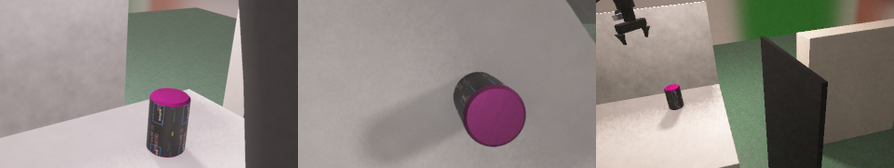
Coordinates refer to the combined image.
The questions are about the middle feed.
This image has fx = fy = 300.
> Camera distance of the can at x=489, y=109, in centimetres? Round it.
35
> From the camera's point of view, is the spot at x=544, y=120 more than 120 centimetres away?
no
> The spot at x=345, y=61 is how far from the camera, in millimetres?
432
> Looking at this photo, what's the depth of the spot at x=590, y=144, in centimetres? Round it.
49
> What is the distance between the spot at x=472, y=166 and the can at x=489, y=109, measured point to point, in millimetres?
163
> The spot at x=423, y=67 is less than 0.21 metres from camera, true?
no
